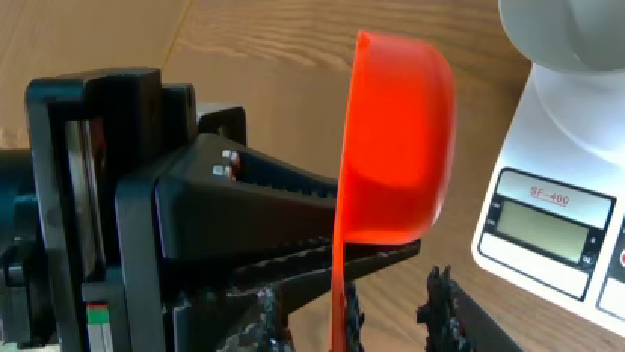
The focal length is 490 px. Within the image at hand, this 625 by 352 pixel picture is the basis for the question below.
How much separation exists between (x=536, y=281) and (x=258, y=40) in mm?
470

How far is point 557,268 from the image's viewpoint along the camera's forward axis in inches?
10.02

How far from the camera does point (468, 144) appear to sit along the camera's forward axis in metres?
0.338

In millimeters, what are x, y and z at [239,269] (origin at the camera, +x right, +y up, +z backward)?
(-20, -26, -141)

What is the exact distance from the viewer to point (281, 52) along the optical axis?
1.875ft

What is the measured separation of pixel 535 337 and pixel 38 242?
0.252 metres

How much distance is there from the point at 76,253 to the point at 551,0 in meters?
0.258

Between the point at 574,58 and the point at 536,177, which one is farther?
the point at 536,177

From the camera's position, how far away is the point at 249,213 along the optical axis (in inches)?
5.09

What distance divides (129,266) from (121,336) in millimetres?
19

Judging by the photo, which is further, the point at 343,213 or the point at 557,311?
the point at 557,311

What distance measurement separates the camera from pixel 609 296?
0.763 ft

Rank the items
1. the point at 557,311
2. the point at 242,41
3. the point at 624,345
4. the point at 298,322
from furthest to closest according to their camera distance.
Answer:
the point at 242,41 → the point at 298,322 → the point at 557,311 → the point at 624,345

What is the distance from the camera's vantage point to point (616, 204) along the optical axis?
0.235 meters

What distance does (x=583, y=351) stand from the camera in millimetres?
249

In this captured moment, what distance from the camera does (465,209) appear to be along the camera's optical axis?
1.068 feet

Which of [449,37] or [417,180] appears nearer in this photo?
[417,180]

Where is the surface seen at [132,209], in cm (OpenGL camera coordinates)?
(-4.3, -0.8, -12.0)

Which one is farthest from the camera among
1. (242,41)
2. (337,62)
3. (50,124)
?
(242,41)

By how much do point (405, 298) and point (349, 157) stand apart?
0.255 metres

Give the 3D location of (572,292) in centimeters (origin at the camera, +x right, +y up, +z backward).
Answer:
(13.4, -6.0, -24.7)

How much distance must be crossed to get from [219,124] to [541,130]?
0.182 m

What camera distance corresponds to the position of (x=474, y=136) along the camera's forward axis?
33.5 cm
